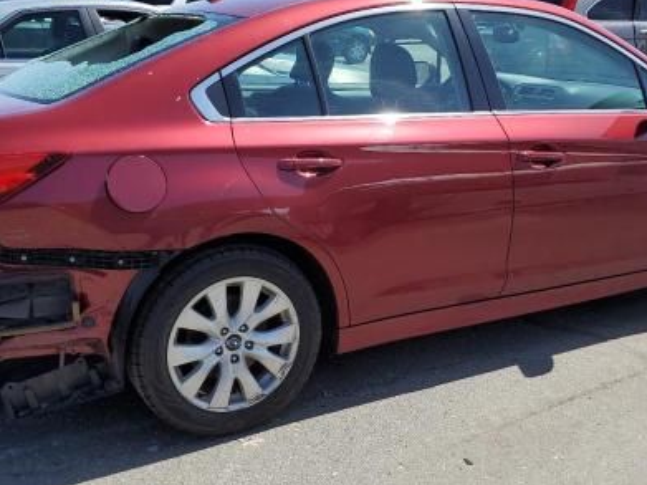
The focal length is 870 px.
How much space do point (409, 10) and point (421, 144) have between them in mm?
634

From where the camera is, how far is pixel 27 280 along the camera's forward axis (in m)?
2.93

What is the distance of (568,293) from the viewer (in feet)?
13.2

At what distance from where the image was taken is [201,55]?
3.22 meters

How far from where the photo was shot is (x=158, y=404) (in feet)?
10.4

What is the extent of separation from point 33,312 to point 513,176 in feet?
6.51

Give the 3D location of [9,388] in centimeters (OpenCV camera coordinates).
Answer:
(-113, 52, 318)

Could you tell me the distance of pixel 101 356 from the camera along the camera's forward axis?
3127mm

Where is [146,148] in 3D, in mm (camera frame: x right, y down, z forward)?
(-610, -326, 3011)

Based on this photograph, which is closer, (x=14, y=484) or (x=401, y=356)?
(x=14, y=484)

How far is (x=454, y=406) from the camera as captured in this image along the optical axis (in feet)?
11.7

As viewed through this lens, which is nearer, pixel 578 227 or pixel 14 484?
pixel 14 484

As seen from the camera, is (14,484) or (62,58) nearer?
(14,484)

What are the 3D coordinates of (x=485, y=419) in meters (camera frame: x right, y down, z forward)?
(0.64, 0.70, 3.46)

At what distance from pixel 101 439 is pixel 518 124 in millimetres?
2129

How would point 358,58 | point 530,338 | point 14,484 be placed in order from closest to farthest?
1. point 14,484
2. point 358,58
3. point 530,338

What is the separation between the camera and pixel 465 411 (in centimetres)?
353

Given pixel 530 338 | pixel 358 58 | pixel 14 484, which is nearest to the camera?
pixel 14 484

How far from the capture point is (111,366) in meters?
3.15

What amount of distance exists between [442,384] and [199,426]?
1.10 m

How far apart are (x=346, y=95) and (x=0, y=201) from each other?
1363 millimetres

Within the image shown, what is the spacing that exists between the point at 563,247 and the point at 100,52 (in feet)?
7.24

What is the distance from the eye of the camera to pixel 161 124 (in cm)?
307
